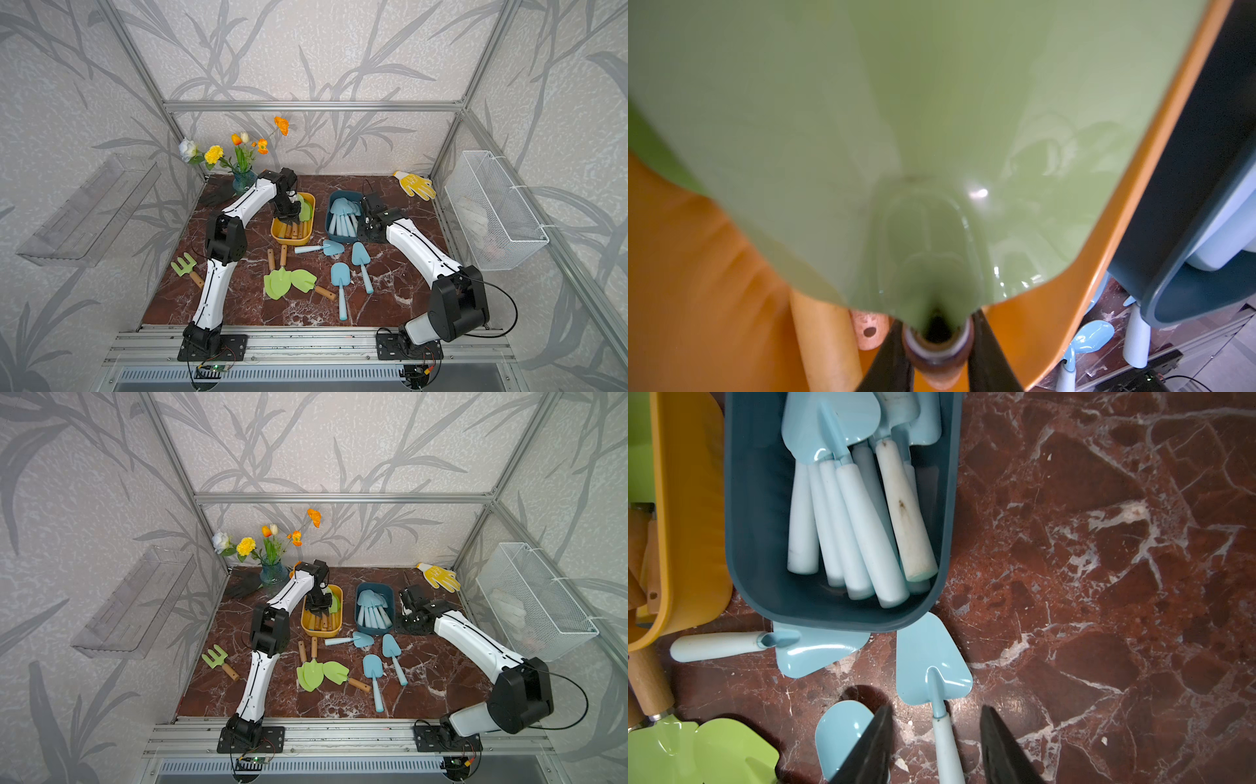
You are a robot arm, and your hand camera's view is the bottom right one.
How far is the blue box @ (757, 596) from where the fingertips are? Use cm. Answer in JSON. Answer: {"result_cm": 16.2}
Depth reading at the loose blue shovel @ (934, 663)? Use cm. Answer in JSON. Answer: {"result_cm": 21.4}
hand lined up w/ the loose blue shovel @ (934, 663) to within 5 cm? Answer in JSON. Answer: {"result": false}
